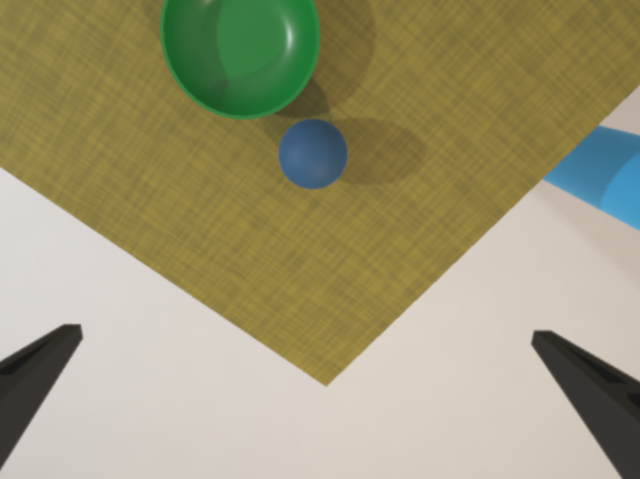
Q: fingertip offset to the bowl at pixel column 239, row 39 in gripper frame? Measure in inches. Digits only. Use signs: + is left and up and forward.
[1.9, 3.1, 11.9]
Which way, and how far, should the hand shift sideways to be centered on the ball? Measure in inches. Digits only. Use signs: + is left.
-0.4
I need to point straight at pixel column 116, row 18. How much left/right, how much up/down? Measure in inches. Digits only. Positive means left and up.
[5.7, 3.7]
Left or right of the gripper: pixel column 389, row 180?
right
How much does the wrist need to advance for the fingertips to be even with the ball? Measure in inches. Digits only.
9.9
How far ahead of your fingertips is pixel column 116, row 18, counting only the way the gripper faces? Measure in inches. Digits only.
12.2
